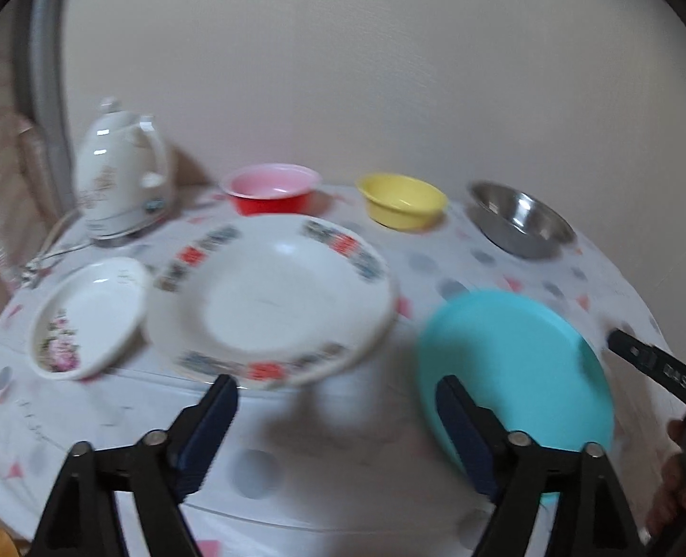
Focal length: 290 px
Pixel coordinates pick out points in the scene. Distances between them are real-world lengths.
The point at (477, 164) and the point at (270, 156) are 350 mm apart.
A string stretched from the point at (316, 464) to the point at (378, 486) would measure 39 mm.
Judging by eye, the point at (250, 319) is 228 mm from the camera.
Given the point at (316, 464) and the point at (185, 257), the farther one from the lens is the point at (185, 257).
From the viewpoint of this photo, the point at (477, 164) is 447 mm away.
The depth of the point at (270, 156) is 429 mm.
